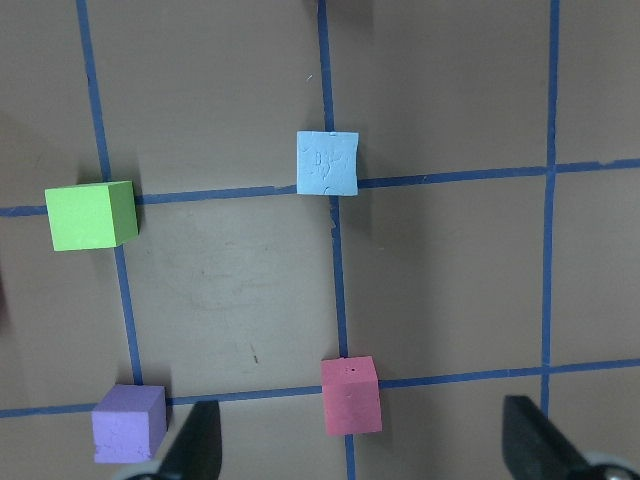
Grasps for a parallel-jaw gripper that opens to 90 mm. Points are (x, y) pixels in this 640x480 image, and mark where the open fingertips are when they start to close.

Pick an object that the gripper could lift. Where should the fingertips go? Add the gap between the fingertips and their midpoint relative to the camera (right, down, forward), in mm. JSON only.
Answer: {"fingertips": [[90, 171], [102, 256]], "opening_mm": 87, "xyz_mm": [-230, -28, 471]}

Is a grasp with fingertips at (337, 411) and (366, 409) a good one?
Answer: No

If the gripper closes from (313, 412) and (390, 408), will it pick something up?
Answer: Yes

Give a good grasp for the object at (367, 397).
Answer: [[314, 395], [384, 387]]

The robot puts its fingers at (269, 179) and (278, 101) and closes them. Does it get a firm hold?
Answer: No

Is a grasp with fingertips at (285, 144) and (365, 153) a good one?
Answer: Yes

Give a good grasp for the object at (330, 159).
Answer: [[287, 162], [363, 164]]

